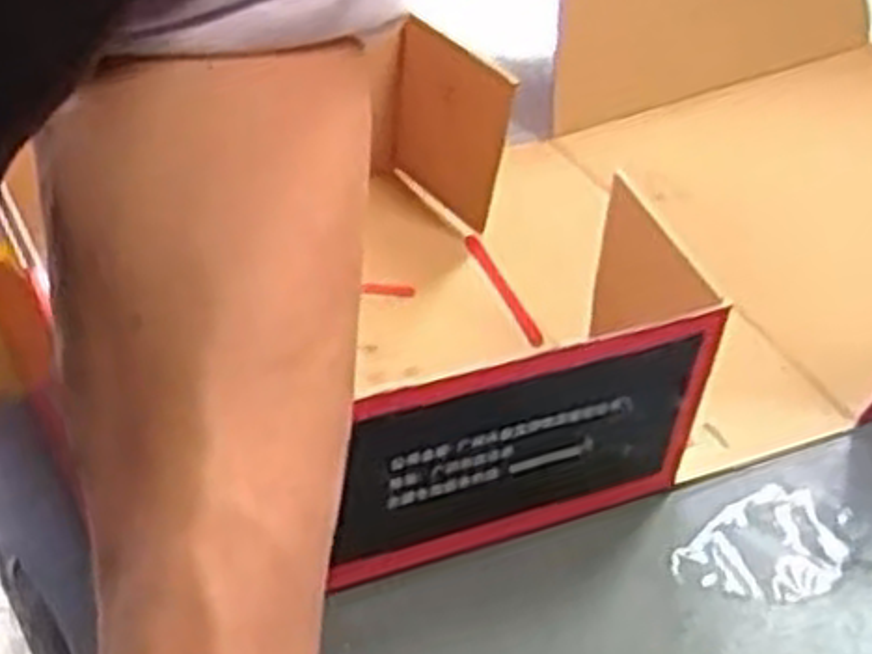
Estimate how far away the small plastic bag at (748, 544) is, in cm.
49.3
